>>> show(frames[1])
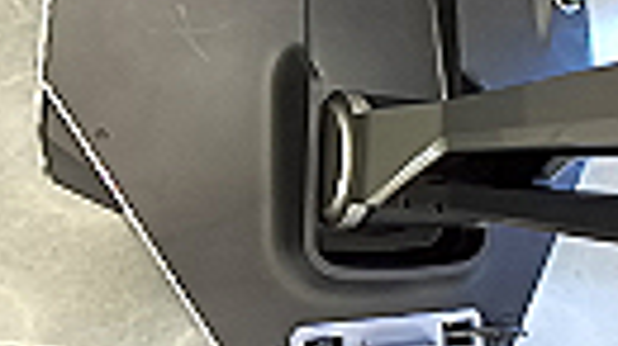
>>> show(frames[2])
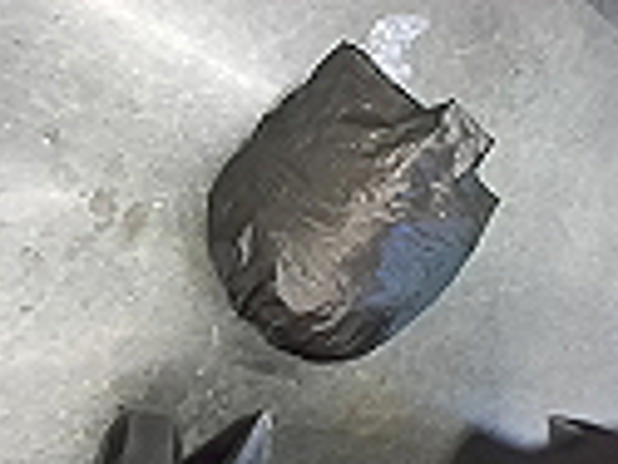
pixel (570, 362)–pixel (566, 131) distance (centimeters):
46.0
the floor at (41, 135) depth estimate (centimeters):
51.9
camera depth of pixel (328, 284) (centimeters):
44.2
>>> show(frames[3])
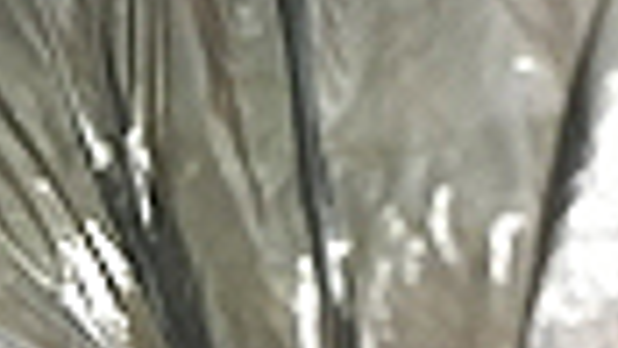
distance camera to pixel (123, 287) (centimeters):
12.4
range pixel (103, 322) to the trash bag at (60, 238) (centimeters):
2.0
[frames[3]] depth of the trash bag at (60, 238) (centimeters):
12.5
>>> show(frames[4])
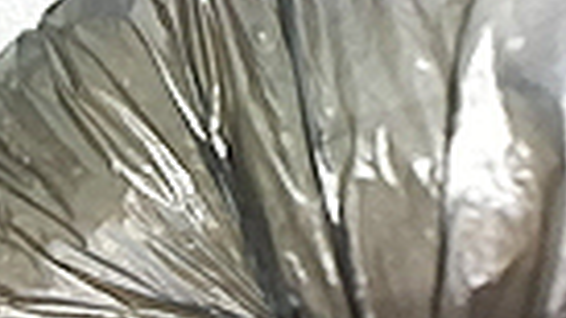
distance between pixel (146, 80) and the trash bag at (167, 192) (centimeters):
4.1
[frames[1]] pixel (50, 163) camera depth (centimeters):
42.8
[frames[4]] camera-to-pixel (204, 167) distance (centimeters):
13.1
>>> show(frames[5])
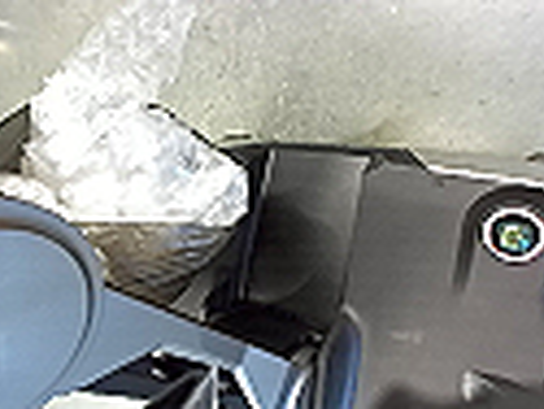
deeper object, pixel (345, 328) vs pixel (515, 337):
pixel (345, 328)
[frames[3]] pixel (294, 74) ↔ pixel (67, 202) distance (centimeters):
5.2
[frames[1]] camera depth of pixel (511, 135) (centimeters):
21.2
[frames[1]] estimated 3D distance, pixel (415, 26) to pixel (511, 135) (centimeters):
35.7
